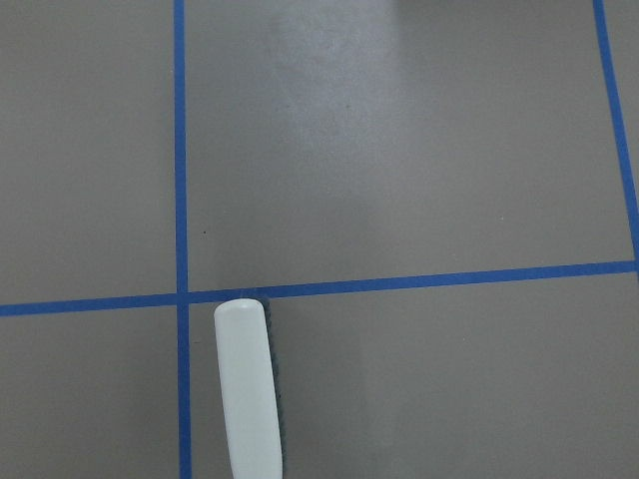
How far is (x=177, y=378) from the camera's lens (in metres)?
0.39

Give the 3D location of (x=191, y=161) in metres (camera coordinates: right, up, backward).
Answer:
(-0.117, 0.070, -0.418)

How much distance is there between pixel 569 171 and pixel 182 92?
1.176ft

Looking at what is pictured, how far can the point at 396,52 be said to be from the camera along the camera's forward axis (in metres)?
0.43

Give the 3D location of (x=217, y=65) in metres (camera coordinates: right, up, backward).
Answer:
(-0.096, 0.161, -0.430)

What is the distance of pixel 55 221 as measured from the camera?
41.1cm

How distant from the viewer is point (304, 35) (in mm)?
433

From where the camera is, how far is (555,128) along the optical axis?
41.7cm

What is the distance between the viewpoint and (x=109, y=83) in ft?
1.41

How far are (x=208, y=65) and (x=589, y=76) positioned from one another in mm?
353

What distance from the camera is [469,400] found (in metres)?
0.39

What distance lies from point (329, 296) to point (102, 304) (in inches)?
7.78

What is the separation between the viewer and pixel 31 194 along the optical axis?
414mm

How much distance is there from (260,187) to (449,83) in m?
0.20

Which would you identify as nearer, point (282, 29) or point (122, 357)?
point (122, 357)

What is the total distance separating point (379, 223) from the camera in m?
0.41

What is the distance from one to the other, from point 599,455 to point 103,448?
0.41 meters

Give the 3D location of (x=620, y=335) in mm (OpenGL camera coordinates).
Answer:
(256, -84, -393)

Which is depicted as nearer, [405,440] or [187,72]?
[405,440]

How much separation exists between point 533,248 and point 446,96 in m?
0.16

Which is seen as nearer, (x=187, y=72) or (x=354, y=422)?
(x=354, y=422)
